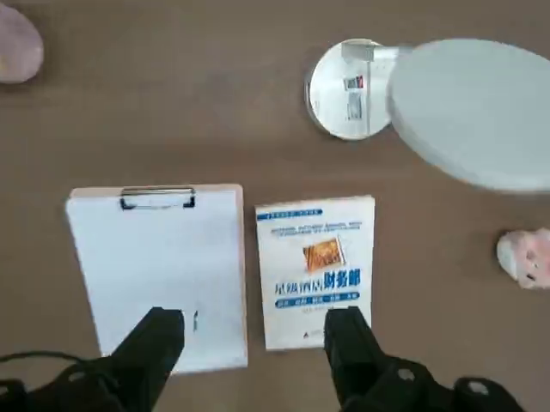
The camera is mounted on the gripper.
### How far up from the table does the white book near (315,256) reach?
Approximately 0.017 metres

